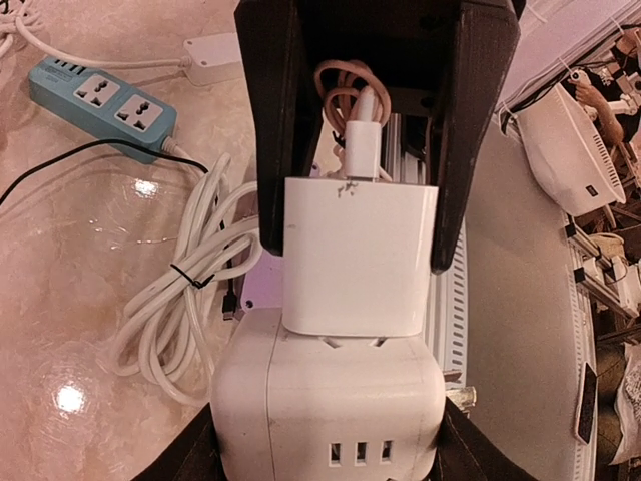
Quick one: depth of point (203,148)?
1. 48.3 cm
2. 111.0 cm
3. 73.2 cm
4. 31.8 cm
4.
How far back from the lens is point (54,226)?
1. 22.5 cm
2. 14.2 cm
1.
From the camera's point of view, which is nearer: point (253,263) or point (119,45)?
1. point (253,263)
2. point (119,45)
1.
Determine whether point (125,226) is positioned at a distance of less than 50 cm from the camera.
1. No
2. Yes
2.
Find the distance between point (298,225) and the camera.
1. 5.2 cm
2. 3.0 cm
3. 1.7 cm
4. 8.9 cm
4.
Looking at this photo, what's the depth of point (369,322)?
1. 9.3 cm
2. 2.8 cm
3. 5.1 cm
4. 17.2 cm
1.
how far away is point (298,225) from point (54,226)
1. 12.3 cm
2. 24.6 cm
2.
